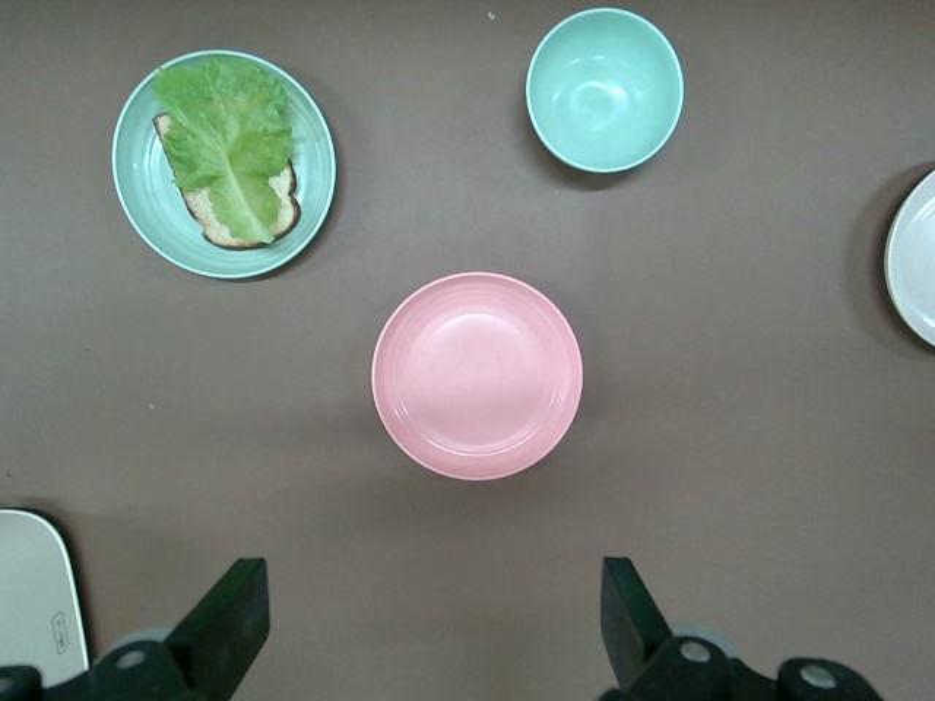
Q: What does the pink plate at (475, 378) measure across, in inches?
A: about 7.8 inches
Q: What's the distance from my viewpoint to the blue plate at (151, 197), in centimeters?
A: about 52.8 centimeters
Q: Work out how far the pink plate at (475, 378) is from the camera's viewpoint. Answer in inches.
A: about 21.9 inches
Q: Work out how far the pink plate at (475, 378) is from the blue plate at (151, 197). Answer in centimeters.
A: about 35.1 centimeters
